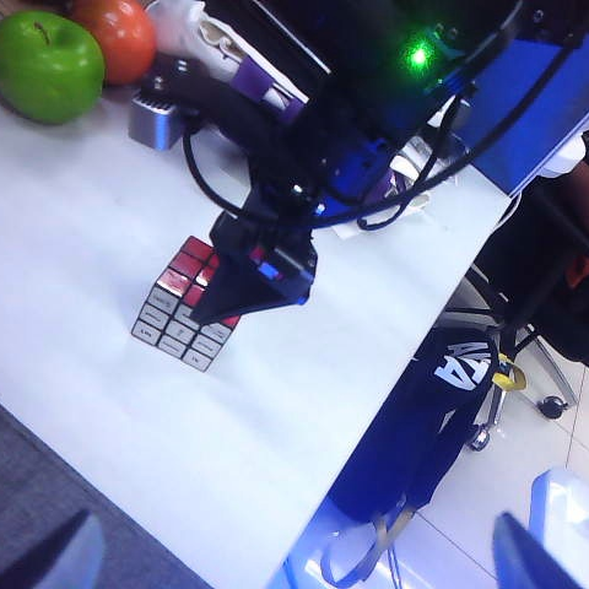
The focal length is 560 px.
Q1. If a scanner moves across this frame left to right, which of the cube seen at column 163, row 325 or the green apple gets scanned earlier?
A1. The green apple.

Q2. If the green apple is towed to the right on screen, is it being pulled toward the cube seen at column 163, row 325?
A2. Yes.

Q3. If this photo were turned upside down, which would then appear lower in it: the green apple or the cube seen at column 163, row 325?
A3. The green apple.

